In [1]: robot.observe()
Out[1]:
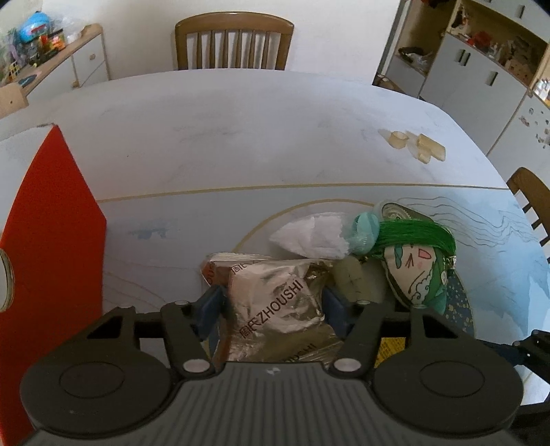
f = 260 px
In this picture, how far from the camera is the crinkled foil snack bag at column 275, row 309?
Looks like 124 mm.
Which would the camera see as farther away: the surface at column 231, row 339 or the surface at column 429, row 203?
The farther one is the surface at column 429, row 203.
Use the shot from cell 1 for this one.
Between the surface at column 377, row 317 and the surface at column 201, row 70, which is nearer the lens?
Closer: the surface at column 377, row 317
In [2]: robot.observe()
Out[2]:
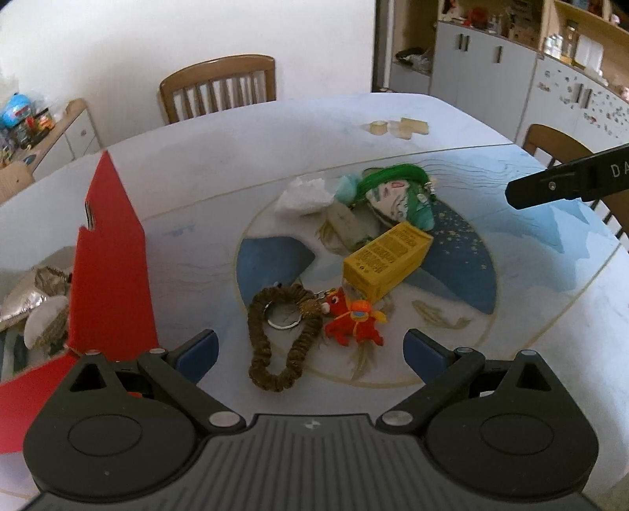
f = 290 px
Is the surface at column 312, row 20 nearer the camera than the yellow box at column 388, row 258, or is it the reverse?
That would be the yellow box at column 388, row 258.
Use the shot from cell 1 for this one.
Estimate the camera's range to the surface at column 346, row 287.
Approximately 178 mm.
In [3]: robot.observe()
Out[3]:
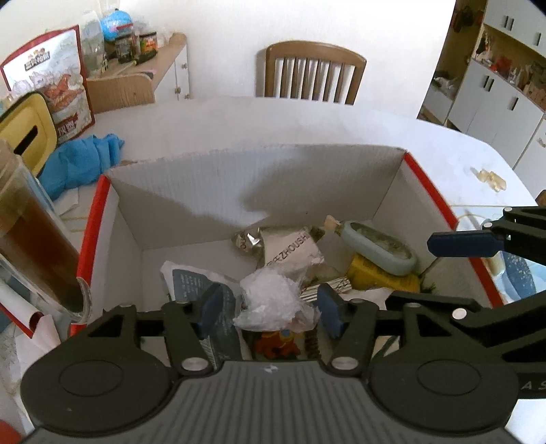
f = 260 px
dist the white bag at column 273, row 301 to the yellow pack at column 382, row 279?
I'd say 119 mm.
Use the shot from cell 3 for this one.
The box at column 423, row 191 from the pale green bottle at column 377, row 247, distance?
Roughly 70 mm in a straight line.
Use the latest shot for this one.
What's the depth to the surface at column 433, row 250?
About 158 mm.
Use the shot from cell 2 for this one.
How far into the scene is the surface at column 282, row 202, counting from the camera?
Roughly 280 mm.
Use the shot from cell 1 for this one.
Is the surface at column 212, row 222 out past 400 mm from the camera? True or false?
false
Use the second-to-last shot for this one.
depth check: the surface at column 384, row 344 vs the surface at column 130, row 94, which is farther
The surface at column 130, row 94 lies farther out.
